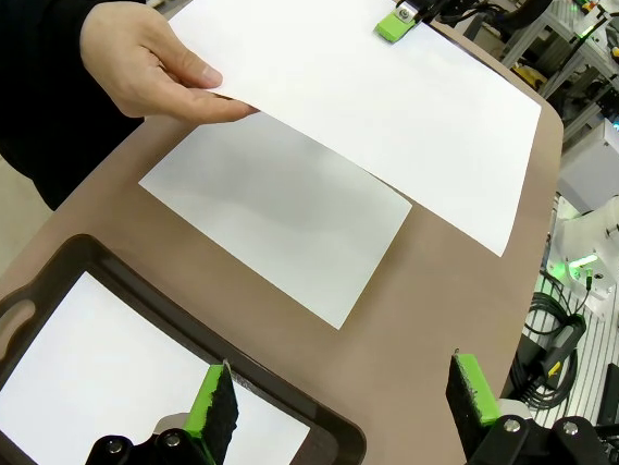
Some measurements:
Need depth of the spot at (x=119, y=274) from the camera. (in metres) 0.385
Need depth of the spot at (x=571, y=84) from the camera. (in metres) 2.227
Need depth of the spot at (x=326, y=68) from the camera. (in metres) 0.315
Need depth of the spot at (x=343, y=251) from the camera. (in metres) 0.482
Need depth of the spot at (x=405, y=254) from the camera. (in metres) 0.503
